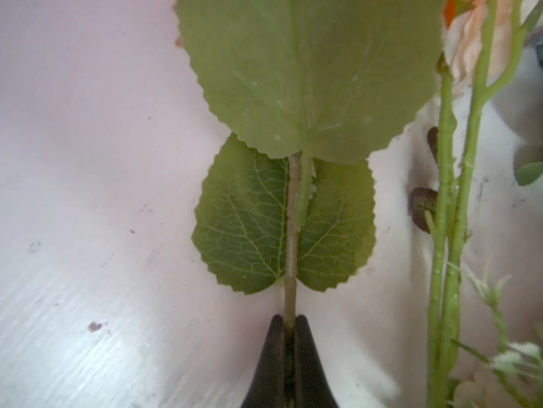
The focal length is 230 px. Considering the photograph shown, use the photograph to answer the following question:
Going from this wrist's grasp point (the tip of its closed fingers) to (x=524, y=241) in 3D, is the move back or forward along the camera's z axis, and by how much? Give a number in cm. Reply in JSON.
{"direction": "forward", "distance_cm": 2.8}

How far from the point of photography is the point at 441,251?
0.309 ft

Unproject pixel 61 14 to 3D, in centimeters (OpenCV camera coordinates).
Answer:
(-8.3, -7.1, 9.5)

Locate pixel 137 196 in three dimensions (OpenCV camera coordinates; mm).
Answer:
(-53, -3, 95)

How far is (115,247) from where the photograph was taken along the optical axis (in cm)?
9.2

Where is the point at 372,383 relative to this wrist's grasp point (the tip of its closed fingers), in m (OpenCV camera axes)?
(0.041, 0.028, 0.009)

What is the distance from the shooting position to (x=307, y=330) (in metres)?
0.08

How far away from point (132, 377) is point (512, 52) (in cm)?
19.3

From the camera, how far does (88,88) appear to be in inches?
3.74

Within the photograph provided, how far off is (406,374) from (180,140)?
0.475 feet

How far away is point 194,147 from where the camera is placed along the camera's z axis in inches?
3.91

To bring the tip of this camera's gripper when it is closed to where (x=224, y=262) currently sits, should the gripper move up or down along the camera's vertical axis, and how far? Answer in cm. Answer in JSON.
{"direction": "up", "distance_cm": 2.7}

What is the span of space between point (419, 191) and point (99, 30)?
156 millimetres

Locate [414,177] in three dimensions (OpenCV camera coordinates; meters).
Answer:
(0.076, -0.013, 0.115)

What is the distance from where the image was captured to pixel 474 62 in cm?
9.1

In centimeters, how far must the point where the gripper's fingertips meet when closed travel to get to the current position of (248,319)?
1.6

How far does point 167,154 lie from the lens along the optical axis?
0.10 m

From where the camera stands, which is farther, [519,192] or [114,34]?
[519,192]

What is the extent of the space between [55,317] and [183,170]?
0.217 feet

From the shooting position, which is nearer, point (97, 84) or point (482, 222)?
point (97, 84)

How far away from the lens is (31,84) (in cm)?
9.2

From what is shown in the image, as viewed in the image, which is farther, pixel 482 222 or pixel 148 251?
pixel 482 222

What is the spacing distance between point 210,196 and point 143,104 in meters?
0.04

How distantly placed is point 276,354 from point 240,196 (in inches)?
2.12

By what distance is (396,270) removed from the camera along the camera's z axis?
0.359ft
